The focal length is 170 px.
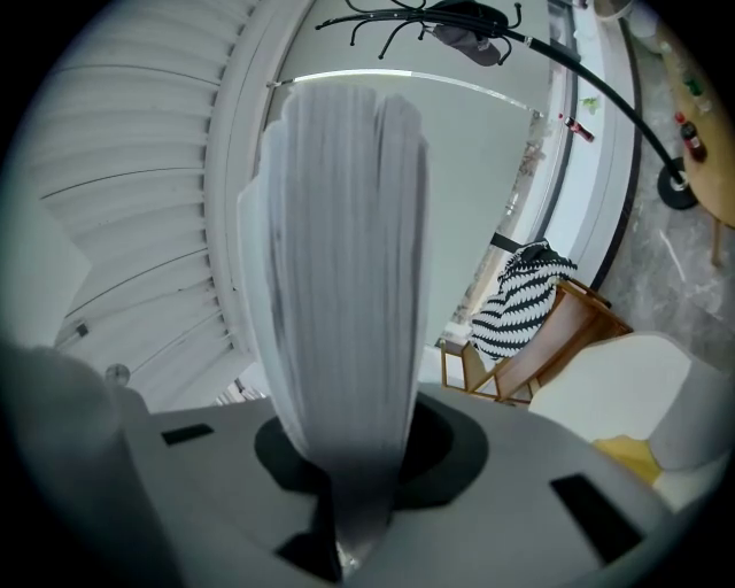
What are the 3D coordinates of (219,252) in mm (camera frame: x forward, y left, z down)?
(1212, 1340, -378)

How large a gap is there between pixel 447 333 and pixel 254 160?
2.195 meters

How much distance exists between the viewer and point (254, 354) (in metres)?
2.005

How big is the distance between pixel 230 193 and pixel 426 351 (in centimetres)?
203.8

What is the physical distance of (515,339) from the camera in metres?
0.471

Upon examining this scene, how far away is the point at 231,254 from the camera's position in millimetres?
1309

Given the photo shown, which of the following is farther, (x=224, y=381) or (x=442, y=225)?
(x=224, y=381)

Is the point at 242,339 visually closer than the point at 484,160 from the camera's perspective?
No

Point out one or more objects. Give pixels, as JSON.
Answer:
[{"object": "page block", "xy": [343, 287]}]

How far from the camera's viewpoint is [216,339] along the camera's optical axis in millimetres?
1597

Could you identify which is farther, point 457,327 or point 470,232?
point 457,327

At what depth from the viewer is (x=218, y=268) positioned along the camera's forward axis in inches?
50.87

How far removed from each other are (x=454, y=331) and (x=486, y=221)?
0.995 metres

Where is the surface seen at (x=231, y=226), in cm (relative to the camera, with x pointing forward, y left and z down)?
(118.7, 120.7, -58.4)

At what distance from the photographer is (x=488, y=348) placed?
595 mm

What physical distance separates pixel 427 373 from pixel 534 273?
987 millimetres

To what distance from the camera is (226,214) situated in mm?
1134

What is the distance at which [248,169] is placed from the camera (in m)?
1.003
